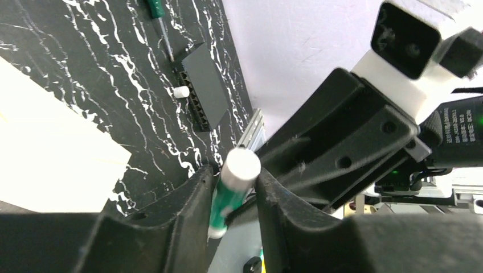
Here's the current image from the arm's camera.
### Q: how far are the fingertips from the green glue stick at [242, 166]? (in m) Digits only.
0.021

